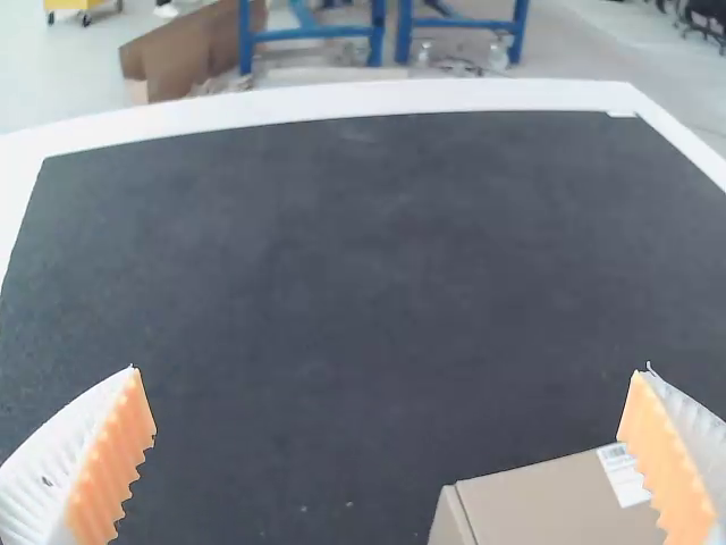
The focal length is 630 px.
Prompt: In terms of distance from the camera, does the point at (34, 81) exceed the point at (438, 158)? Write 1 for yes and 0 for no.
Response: 1

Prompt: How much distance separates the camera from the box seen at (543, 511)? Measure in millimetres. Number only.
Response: 317

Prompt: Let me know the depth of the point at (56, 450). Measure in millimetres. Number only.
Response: 94

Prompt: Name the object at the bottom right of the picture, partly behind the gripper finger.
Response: It is a brown cardboard box.

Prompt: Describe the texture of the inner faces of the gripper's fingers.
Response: They are orange and ridged, with a row of tooth-like bumps.

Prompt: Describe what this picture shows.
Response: A gripper with two white and orange ridged fingers is over a dark surface with a white border, with a brown cardboard box at the lower right and blue metal frames on the floor in the background.

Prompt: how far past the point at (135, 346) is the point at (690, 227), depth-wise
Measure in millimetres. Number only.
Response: 227

